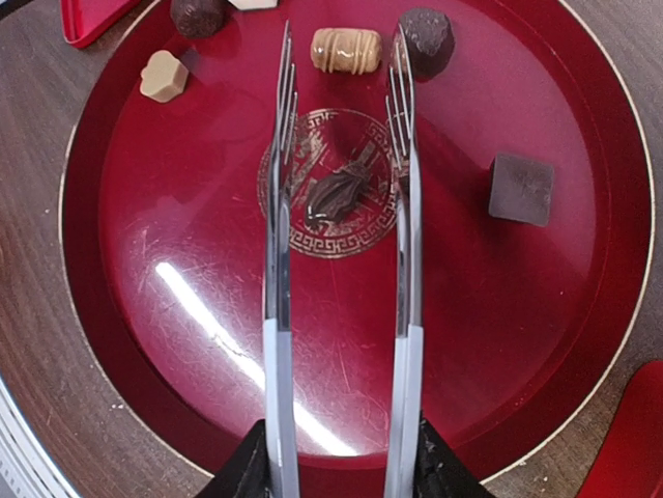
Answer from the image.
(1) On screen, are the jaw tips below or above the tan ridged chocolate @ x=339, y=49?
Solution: below
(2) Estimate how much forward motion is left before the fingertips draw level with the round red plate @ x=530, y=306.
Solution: roughly 5.8 centimeters
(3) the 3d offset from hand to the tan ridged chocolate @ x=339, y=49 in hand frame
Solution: left by 0.1 centimeters, up by 11.1 centimeters and forward by 10.1 centimeters
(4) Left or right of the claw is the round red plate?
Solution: right
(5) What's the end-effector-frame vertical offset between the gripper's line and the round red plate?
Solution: up by 0.4 centimeters
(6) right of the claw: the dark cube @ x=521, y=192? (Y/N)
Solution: Y
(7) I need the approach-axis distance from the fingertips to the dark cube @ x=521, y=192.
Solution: roughly 6.4 centimeters
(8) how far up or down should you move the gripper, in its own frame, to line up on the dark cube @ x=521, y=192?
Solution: up by 5.6 centimeters
